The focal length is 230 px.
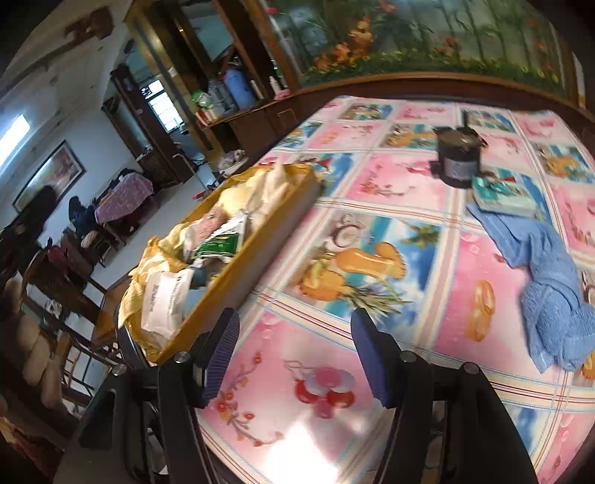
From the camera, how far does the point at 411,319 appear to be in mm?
152

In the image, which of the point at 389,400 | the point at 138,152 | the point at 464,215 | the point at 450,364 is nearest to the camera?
the point at 389,400

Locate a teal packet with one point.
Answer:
(506, 195)

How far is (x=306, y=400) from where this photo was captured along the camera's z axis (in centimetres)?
14.2

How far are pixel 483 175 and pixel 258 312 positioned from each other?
31.6cm

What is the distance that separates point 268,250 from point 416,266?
146 mm

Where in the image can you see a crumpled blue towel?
[550, 294]

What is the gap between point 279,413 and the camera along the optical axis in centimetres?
14.0

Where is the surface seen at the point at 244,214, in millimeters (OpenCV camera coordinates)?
(-53, -41, 241)

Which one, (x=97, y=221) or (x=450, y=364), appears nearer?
(x=450, y=364)

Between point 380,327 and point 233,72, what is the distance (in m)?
1.808

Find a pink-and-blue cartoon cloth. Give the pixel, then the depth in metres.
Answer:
(372, 186), 0.271 metres

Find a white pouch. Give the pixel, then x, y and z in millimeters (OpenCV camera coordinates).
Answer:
(164, 298), at (-133, 46, 205)

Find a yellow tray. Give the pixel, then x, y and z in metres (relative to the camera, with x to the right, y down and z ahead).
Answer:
(260, 257), at (-0.034, 0.004, 0.231)

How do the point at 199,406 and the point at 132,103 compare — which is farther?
the point at 132,103

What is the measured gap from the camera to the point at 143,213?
10.187 feet

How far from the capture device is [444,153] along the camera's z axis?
19.9 centimetres

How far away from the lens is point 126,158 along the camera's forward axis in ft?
11.187

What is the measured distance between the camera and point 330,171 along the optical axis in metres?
0.332

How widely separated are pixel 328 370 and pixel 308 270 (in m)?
0.100

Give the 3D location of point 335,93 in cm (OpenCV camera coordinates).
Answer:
(24.1, -93.4, 110.0)

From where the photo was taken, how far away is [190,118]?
1.768m

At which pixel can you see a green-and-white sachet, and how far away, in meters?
(218, 247), 0.219 meters
